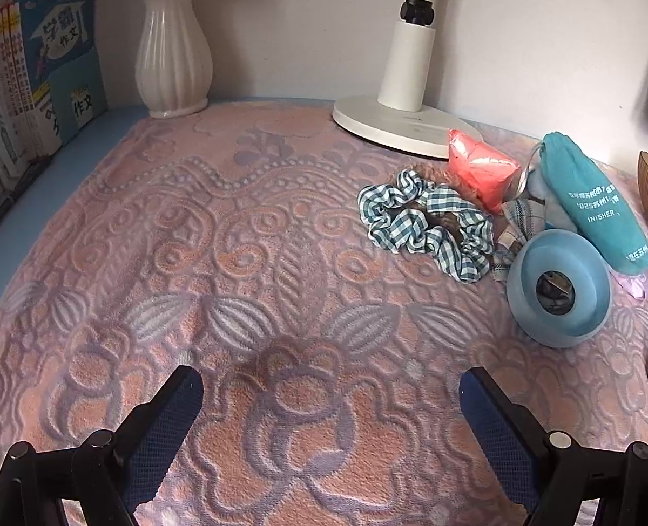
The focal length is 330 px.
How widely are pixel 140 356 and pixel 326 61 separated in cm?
38.0

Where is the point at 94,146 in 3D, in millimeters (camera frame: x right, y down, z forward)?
(-253, -132, 287)

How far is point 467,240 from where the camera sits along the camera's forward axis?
0.17m

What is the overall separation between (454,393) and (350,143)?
0.21m

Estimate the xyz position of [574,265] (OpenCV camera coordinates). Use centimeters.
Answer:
(15.2, 0.0, 16.0)

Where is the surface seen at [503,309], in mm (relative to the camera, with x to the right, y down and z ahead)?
(98, 25, 163)

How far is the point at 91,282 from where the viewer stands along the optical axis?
0.478ft

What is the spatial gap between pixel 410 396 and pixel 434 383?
13 mm

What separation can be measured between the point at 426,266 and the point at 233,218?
0.12 metres

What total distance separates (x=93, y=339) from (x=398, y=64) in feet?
1.13

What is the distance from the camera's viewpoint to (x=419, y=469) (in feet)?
0.34

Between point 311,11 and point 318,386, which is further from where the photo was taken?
point 311,11

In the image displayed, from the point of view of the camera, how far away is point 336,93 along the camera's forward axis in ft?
1.27

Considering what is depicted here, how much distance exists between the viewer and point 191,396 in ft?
0.31

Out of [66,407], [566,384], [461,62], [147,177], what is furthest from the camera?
[461,62]

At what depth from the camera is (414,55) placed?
0.28 meters

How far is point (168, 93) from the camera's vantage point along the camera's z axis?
0.30 meters

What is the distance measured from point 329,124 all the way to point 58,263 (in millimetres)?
250

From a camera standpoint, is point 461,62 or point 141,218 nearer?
point 141,218

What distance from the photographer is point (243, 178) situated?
0.22 m

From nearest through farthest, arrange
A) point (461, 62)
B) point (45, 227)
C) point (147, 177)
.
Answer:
point (45, 227) < point (147, 177) < point (461, 62)

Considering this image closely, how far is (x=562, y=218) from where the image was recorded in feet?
0.58

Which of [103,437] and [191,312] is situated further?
[191,312]
